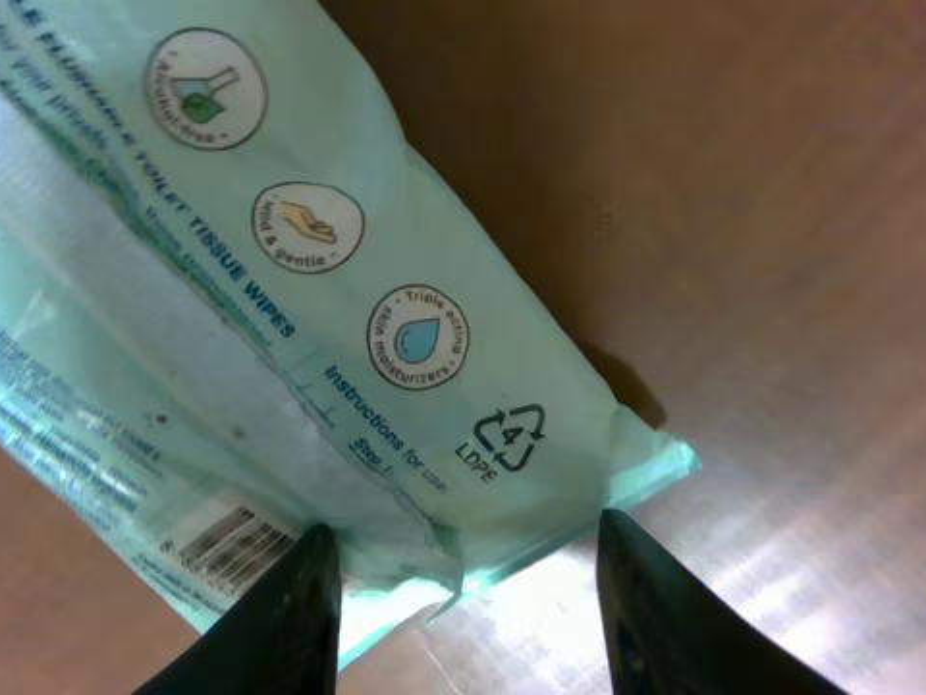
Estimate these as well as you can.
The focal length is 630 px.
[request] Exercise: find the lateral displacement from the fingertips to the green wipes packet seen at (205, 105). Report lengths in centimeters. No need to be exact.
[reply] Best guess: 3 centimeters to the left.
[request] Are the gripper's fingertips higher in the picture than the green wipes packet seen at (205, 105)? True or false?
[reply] False.
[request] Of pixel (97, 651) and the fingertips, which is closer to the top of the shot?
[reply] The fingertips are nearer the top of the shot than pixel (97, 651).
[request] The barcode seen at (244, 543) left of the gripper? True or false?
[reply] true
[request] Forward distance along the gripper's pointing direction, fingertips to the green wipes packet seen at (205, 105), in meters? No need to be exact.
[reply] Around 0.01 meters to go.
